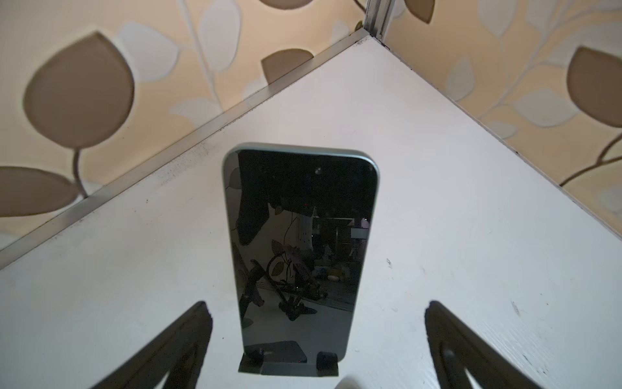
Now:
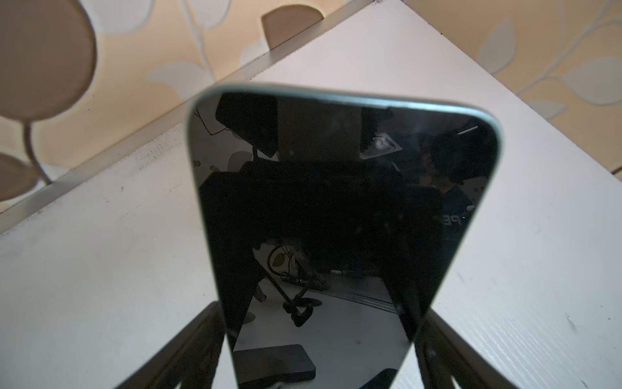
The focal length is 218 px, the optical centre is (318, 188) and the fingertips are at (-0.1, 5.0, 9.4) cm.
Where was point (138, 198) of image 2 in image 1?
[160, 208]
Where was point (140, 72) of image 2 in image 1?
[164, 107]
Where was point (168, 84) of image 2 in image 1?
[186, 116]
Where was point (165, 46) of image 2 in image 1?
[185, 87]
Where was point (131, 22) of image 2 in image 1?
[161, 72]
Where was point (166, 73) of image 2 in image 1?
[184, 107]
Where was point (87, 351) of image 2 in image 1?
[118, 330]
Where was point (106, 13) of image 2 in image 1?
[144, 67]
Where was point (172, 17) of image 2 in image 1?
[191, 66]
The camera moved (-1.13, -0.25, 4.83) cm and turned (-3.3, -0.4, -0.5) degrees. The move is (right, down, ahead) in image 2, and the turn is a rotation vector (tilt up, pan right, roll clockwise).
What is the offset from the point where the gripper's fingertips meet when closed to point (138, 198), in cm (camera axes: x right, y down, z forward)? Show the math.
Match in image 1: (160, 208)
Lens distortion: small
Without the rotation = (160, 208) rotated by (3.3, 0.4, 0.5) degrees = (163, 194)
Disparity in x = 163 - 138 = 25 px
Pixels from centre = 163 - 318 = -155 px
Depth = (focal length * move right - pixels from centre * move ahead) / disparity = (218 * (-1.13) - (-155) * 4.83) / 25 = (-246.34 - (-748.65)) / 25 = 502.31 / 25 = 20.1 cm
Right of the camera ~ -16.7 cm
Down from the camera ~ 0.8 cm
From the fingertips = (right, down, depth) - fingertips = (-16.7, 0.8, 20.1) - (-0.1, 5.0, 9.4) = (-16.6, -4.2, 10.7) cm
Between the fingers? no
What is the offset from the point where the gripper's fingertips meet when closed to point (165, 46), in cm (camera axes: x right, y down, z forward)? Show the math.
Match in image 1: (185, 87)
Lens distortion: small
Without the rotation = (185, 87) rotated by (3.3, 0.4, 0.5) degrees = (184, 71)
Disparity in y = 71 - 46 = 25 px
Pixels from centre = 71 - 188 = -117 px
Depth = (focal length * move down - pixels from centre * move ahead) / disparity = (218 * (-0.25) - (-117) * 4.83) / 25 = (-54.5 - (-565.11)) / 25 = 510.61 / 25 = 20.4 cm
Right of the camera ~ -14.4 cm
Down from the camera ~ -12.5 cm
From the fingertips = (right, down, depth) - fingertips = (-14.4, -12.5, 20.4) - (-0.1, 5.0, 9.4) = (-14.3, -17.5, 11.0) cm
Between the fingers? no
